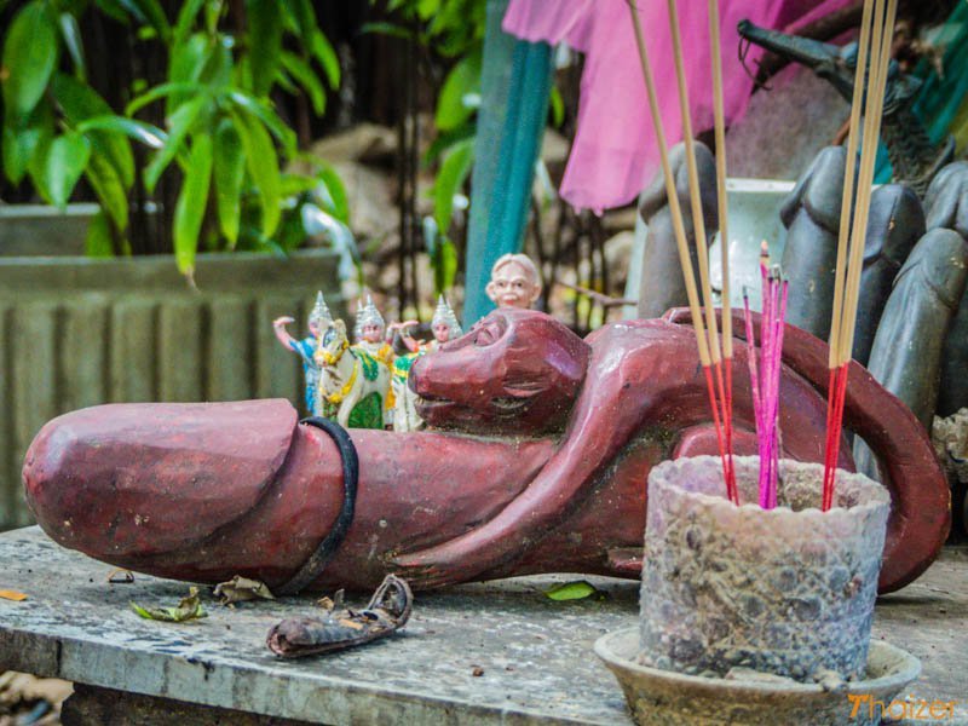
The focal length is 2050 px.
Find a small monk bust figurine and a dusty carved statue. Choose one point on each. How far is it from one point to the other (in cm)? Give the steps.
Small monk bust figurine: at (514, 282), depth ~ 125.4 cm
Dusty carved statue: at (460, 474), depth ~ 108.6 cm
Difference across the image ~ 11.3 cm
Depth difference = 125.4 - 108.6 = 16.8 cm
Distance = sqrt(difference across the image**2 + depth difference**2) = sqrt(11.3**2 + 16.8**2) = 20.2 cm
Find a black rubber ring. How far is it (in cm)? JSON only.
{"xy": [345, 510], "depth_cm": 106.8}
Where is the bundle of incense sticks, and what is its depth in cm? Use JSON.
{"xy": [767, 373], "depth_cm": 94.8}
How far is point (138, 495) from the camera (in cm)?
105.1
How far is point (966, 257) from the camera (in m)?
1.234
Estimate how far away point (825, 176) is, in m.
1.269
